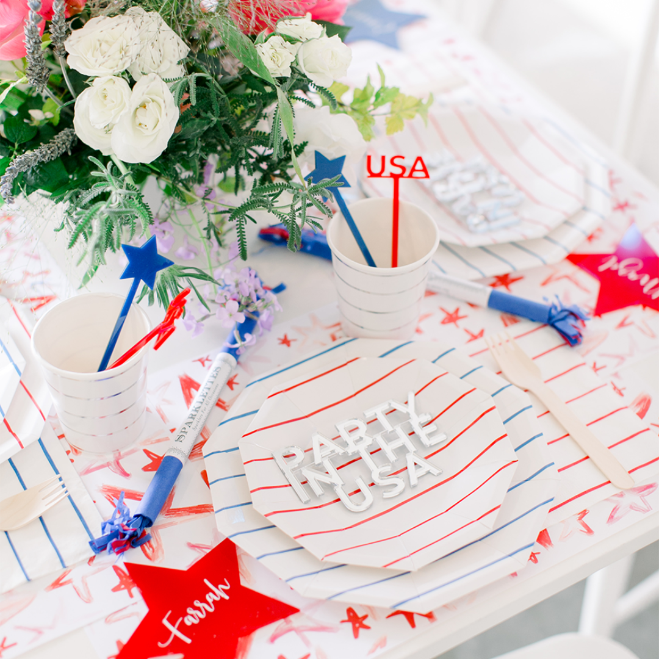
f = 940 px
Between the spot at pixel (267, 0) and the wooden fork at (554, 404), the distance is 0.353 metres.
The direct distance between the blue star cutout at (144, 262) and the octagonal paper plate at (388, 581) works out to 0.254 metres.
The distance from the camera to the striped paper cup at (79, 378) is 0.588 metres.
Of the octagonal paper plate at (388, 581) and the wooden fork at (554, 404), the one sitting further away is the wooden fork.
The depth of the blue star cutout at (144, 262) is 0.610 metres.
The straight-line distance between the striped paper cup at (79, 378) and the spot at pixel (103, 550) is 0.115 metres.
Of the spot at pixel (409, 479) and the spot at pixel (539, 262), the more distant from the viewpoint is the spot at pixel (539, 262).
